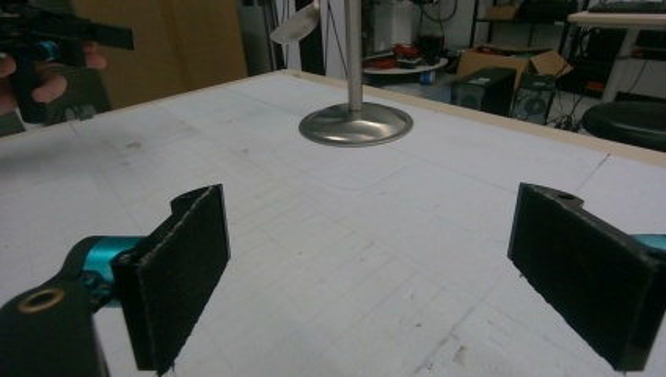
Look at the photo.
Need the camera-distance difference: point column 285, row 38 minus point column 456, row 170.
About 11.3cm.
From where the camera sits, does point column 440, row 82 lie nearer than point column 371, row 237?
No.
Tell me whether point column 248, row 256 is closer to the camera than point column 526, row 36.
Yes.
